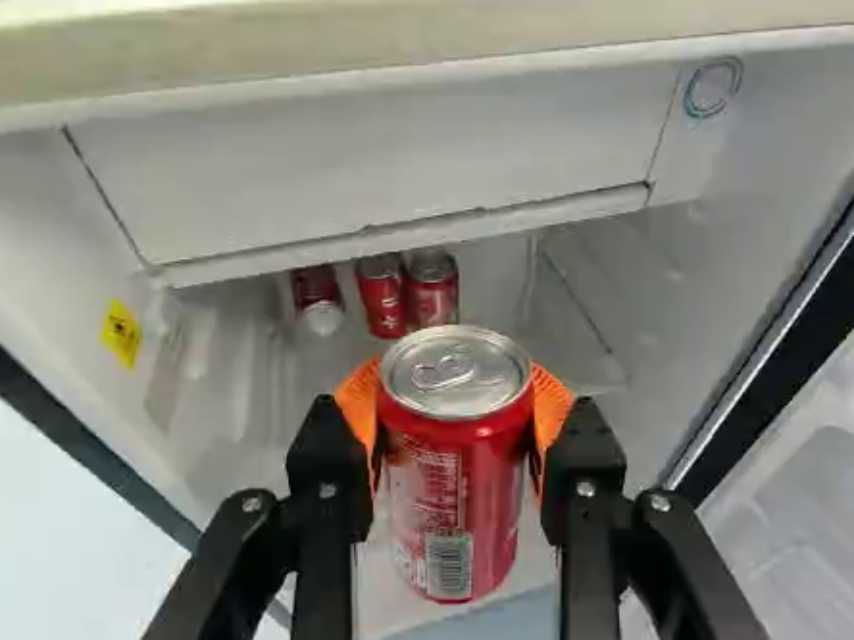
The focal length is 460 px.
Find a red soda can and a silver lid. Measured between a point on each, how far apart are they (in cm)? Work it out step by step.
Red soda can: pixel (316, 283), depth ≈ 56.5 cm
Silver lid: pixel (452, 369), depth ≈ 16.7 cm
Difference in the image plane ≈ 18.1 cm
Depth difference = 56.5 − 16.7 = 39.8 cm
Straight-line distance = √(difference in the image plane² + depth difference²) = √(18.1² + 39.8²) = 43.7 cm
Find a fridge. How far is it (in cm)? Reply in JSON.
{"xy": [726, 166], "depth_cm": 32.4}
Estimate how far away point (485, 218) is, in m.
0.31
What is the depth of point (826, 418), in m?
0.25
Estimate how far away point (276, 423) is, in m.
0.48
